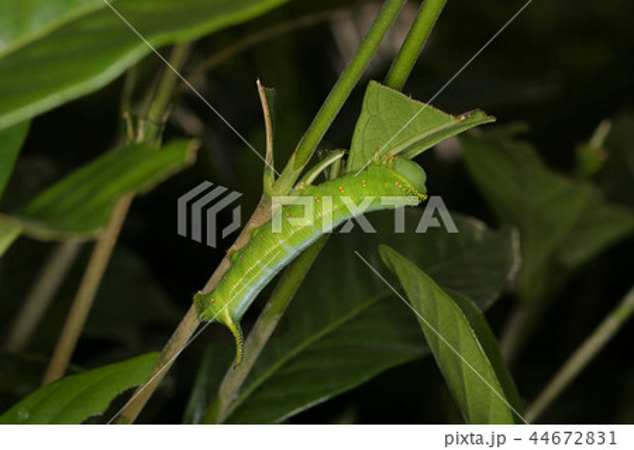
Does the green leaf at pixel (361, 315) fit in 60 millimetres of space side to side?
(a) Yes
(b) No
a
